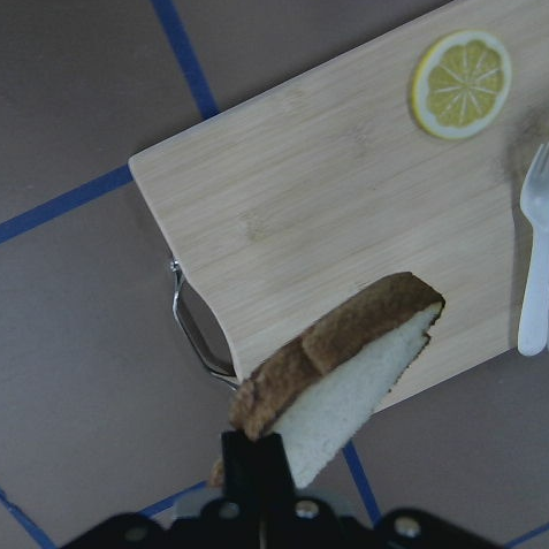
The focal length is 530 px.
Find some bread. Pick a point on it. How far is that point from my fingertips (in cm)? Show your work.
Where the fingertips would meet: at (252, 469), depth ≈ 16.0 cm
Bread: at (320, 387), depth ≈ 16.6 cm
Ahead = object depth − fingertip depth = 16.6 − 16.0 = 0.6 cm
Right of the fingertips ≈ 2.2 cm
Down from the fingertips ≈ -2.3 cm
Distance = √(ahead² + right² + down²) = √(0.6² + 2.2² + (-2.3)²) = 3.2 cm
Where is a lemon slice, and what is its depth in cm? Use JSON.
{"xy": [460, 83], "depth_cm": 30.4}
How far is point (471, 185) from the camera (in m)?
0.332
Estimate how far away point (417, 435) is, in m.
0.429
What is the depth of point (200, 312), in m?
0.348
